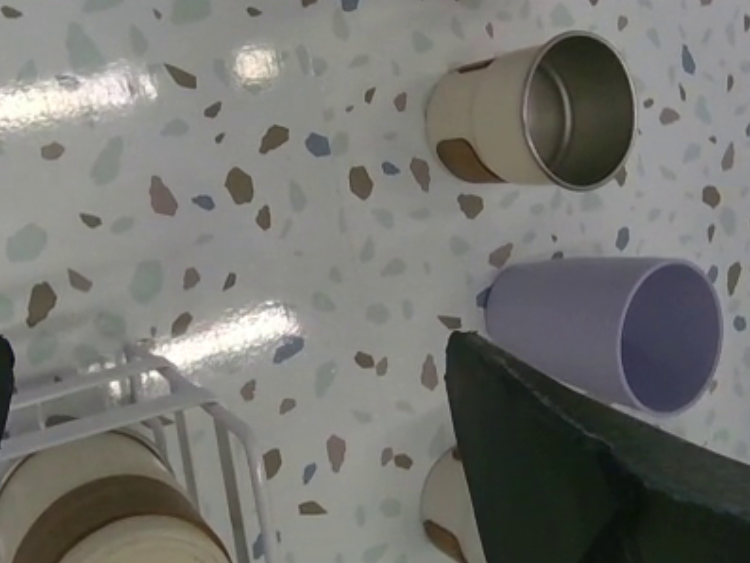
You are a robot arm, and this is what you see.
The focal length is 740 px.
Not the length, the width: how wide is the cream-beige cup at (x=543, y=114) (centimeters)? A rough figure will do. 6 centimeters
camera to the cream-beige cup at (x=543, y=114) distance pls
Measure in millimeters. 410 millimeters
